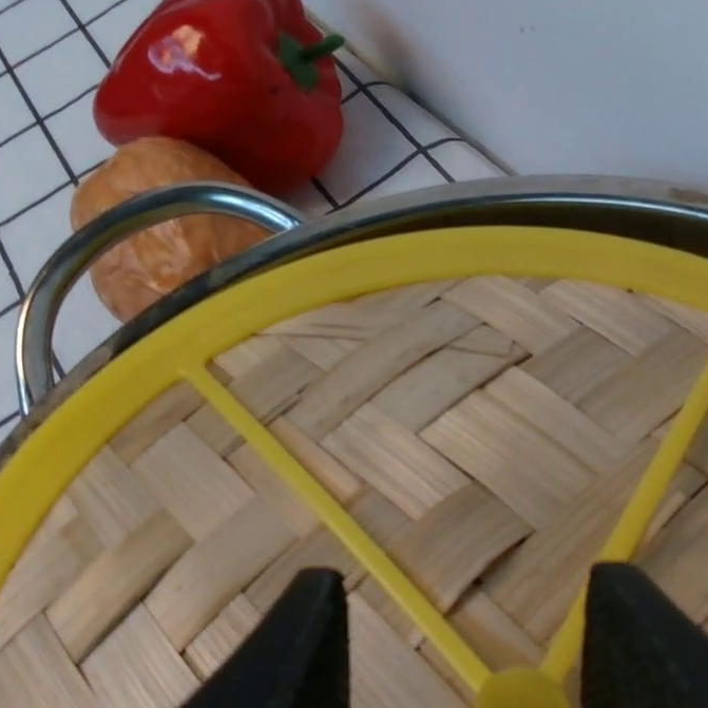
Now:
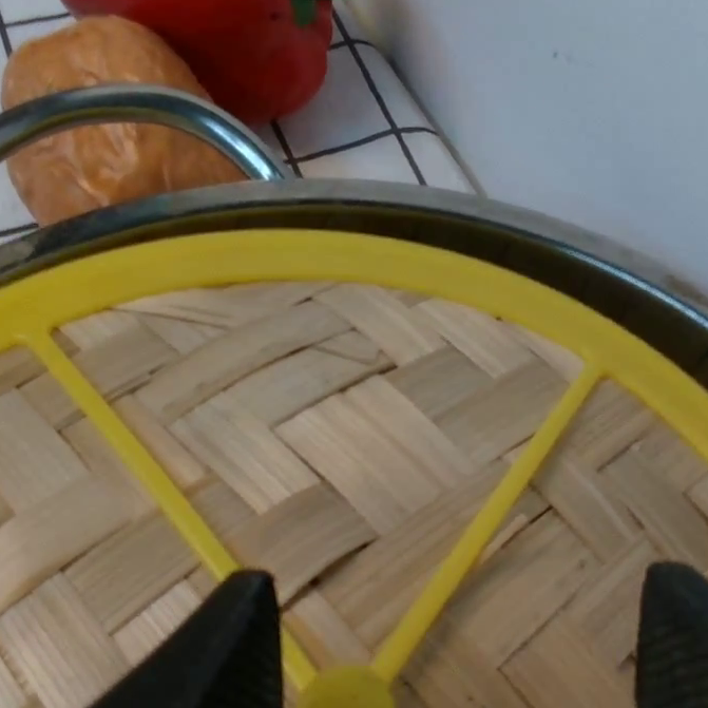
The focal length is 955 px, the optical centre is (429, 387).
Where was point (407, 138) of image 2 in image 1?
[434, 153]
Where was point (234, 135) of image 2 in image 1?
[260, 204]
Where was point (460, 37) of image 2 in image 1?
[449, 46]
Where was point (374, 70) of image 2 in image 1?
[390, 104]
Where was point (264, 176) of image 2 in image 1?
[287, 229]
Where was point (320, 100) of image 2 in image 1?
[349, 147]
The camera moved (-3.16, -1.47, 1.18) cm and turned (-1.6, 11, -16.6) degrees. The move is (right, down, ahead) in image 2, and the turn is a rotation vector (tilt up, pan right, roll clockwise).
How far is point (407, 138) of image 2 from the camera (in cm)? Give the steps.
Match in image 1: (434, 153)
Lens distortion: small
Corrected for the turn = (434, 153) rotated by (1.6, -11, 16.6) degrees = (323, 107)
Disparity in x = 323 - 407 = -84 px
Pixels from centre = 323 - 429 = -106 px
Depth = (focal length · move right - pixels from centre · move ahead) / disparity = (955 · (-3.16) - (-106) · 1.18) / (-84) = (-3017.8 - (-125.08)) / (-84) = -2892.72 / (-84) = 34.4 cm
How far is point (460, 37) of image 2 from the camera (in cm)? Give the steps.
Match in image 1: (449, 46)
Lens distortion: small
Corrected for the turn = (449, 46) rotated by (1.6, -11, 16.6) degrees = (369, 8)
Disparity in x = 369 - 460 = -91 px
Pixels from centre = 369 - 429 = -60 px
Depth = (focal length · move right - pixels from centre · move ahead) / disparity = (955 · (-3.16) - (-60) · 1.18) / (-91) = (-3017.8 - (-70.8)) / (-91) = -2947 / (-91) = 32.4 cm
